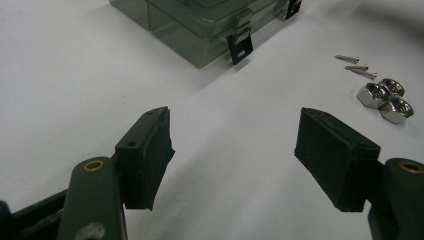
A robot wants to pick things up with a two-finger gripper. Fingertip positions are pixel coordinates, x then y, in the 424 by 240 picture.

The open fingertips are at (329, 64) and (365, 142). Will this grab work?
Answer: No

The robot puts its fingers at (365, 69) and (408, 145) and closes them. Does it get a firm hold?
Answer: Yes

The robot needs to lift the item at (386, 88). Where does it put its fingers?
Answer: [[354, 79], [414, 130]]

